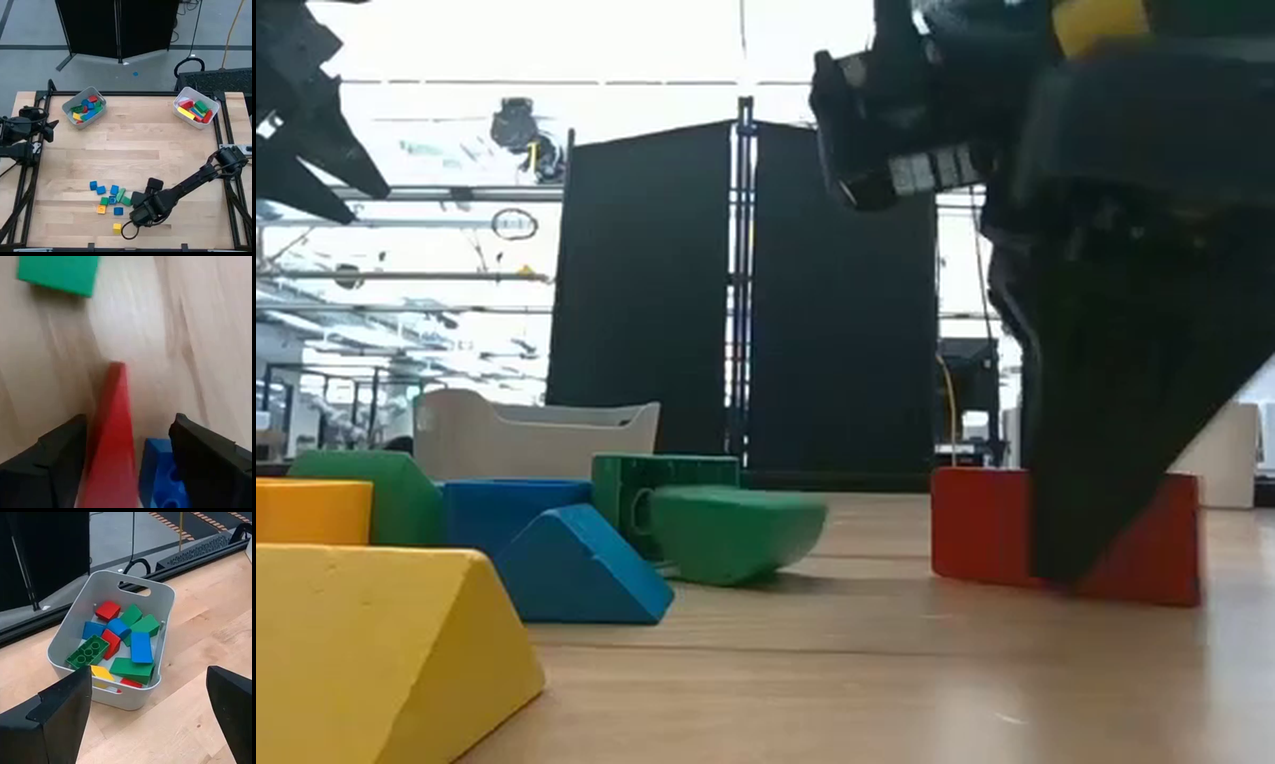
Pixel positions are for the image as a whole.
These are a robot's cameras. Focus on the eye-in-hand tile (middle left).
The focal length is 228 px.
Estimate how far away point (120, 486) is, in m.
0.09
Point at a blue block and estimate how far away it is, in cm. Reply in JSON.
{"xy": [156, 465], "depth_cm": 10.0}
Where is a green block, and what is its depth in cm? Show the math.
Pixel: (59, 273)
Edges: (16, 276), (95, 276)
Size in the image = 95 - 16 = 79 px
Real size: about 3.1 cm
Distance from the camera = focal length * real size / size in the image = 228 * 3.1 / 79 = 8.9 cm
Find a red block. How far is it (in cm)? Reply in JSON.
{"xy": [112, 438], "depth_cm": 9.0}
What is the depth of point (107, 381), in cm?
10.6
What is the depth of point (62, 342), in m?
0.11
